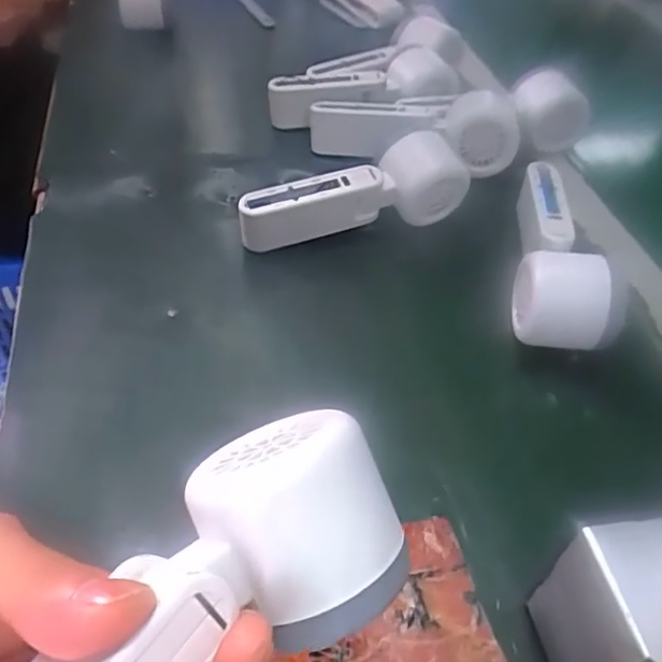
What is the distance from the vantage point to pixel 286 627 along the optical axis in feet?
0.567

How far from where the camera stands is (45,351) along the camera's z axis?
14.23 inches

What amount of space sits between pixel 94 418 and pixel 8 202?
0.467 meters

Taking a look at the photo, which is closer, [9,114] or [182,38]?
[9,114]

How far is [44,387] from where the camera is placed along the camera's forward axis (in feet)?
1.132

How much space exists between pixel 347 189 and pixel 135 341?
170 millimetres

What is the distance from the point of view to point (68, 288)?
394 mm

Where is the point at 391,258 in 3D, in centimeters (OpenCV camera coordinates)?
(4.3, -5.1, 44.1)

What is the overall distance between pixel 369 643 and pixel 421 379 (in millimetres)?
180

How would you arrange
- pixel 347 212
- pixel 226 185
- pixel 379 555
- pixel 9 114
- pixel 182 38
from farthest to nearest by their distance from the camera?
pixel 182 38 → pixel 9 114 → pixel 226 185 → pixel 347 212 → pixel 379 555

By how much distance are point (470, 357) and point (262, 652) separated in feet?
0.713

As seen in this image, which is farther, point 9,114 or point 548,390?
point 9,114

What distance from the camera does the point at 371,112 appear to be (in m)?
0.489

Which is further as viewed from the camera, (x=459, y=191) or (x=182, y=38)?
(x=182, y=38)

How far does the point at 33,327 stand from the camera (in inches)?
14.62

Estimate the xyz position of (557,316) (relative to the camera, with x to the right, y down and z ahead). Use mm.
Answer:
(136, -9, 374)

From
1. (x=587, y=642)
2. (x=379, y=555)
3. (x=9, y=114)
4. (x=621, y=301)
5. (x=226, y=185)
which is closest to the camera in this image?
(x=379, y=555)

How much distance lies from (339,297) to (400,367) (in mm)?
68

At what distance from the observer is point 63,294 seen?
0.390 m

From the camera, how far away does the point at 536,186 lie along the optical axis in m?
0.435

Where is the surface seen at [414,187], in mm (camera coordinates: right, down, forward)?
(59, -101, 441)

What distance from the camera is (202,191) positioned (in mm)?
463

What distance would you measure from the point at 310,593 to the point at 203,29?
0.814 meters
